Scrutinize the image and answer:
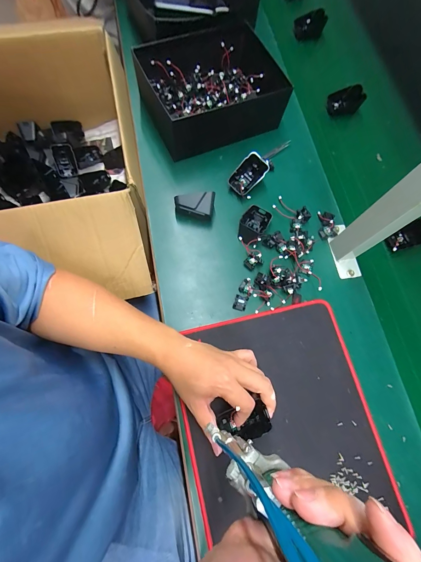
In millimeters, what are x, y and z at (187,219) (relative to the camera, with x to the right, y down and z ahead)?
(-40, -108, 474)

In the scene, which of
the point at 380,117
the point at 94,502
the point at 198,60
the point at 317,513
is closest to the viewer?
the point at 317,513

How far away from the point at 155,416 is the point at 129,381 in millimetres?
215

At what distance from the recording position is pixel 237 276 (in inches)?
18.09

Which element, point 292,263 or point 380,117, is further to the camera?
point 380,117

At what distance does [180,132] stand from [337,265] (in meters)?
0.348

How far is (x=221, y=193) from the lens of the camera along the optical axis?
19.64 inches

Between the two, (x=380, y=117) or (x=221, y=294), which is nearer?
(x=221, y=294)

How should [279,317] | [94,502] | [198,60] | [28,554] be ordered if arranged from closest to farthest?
[28,554] < [94,502] < [279,317] < [198,60]

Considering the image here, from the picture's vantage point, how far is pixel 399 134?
0.546m

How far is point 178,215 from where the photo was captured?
475 mm

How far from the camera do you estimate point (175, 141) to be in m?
0.464

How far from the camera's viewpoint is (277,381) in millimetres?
406

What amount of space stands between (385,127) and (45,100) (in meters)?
0.707

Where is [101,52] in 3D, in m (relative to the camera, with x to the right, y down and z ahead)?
(-0.202, -0.424, 0.499)

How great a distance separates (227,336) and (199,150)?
343mm

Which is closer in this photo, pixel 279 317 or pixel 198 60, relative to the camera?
pixel 279 317

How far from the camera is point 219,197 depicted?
1.638ft

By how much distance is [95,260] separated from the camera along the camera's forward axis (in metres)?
0.451

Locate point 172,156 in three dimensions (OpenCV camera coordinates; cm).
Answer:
(-7.0, -22.8, 49.1)

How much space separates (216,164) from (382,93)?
0.395 meters

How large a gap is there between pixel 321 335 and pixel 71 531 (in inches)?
14.84

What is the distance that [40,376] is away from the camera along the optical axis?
28.1cm
